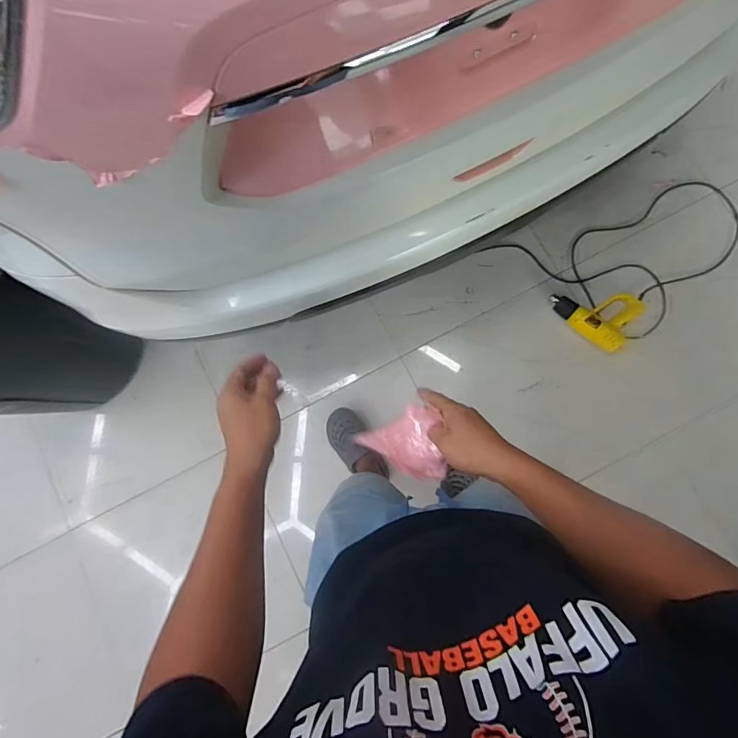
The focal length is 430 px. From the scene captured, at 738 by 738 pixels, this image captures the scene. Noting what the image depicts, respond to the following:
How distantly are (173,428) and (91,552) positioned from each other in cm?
47.2

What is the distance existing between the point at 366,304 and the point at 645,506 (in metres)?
1.07

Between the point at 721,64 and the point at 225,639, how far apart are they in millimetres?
1271

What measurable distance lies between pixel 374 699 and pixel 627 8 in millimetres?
833

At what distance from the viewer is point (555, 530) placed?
1.351 feet

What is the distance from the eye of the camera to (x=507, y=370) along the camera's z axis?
1370 mm

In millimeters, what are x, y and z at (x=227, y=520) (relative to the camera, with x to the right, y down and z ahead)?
(-139, 147, 443)

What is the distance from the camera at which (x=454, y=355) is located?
1.42m

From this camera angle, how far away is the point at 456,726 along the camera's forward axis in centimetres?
24.7

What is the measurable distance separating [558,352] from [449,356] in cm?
33.9

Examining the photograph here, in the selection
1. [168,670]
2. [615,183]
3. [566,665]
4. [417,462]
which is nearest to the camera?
[566,665]

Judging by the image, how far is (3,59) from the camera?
0.34 meters

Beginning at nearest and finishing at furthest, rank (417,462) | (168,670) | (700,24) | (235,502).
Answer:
(168,670) < (235,502) < (417,462) < (700,24)

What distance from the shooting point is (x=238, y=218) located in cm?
65.8

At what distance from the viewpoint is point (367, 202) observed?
0.72 metres

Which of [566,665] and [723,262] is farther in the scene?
[723,262]

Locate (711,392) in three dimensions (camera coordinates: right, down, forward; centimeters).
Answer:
(104.2, 6.6, 127.0)

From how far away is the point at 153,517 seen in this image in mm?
1632

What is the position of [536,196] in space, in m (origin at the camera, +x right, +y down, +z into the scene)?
(0.324, -0.336, 0.800)

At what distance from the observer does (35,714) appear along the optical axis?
1484 millimetres

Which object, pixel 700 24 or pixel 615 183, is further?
pixel 615 183

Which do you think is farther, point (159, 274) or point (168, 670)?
point (159, 274)

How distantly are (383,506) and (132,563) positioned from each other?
4.399 ft
